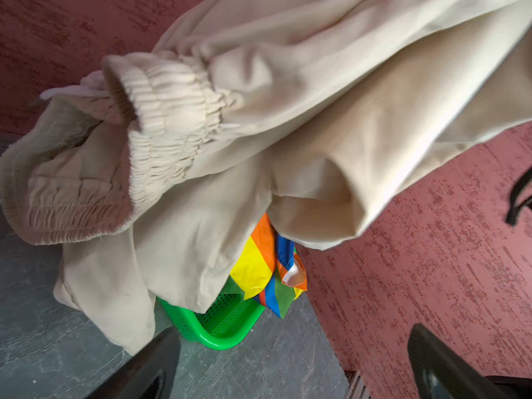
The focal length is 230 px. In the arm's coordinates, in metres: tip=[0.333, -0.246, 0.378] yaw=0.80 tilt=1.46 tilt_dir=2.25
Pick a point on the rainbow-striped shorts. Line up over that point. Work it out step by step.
Rainbow-striped shorts: at (262, 265)
Where the gripper would land: below the picture
Gap right in the picture ~ 0.142 m
Gap up in the picture ~ 0.247 m
Picture right, in the arm's axes = (cos(yaw), sin(yaw)) = (cos(0.80), sin(0.80)) = (0.697, 0.717)
Picture up, in the arm's axes = (-sin(yaw), cos(yaw)) = (-0.717, 0.697)
Move = gap right * picture right + gap up * picture up = 0.142 * (0.697, 0.717) + 0.247 * (-0.717, 0.697) = (-0.078, 0.274) m
Target = tip + move = (0.333, -0.246) + (-0.078, 0.274) = (0.255, 0.028) m
Distance to move = sqrt((-0.078)**2 + 0.274**2) = 0.285 m
Lined up to begin with (within 0.02 m)? 0.285 >= 0.02, so no
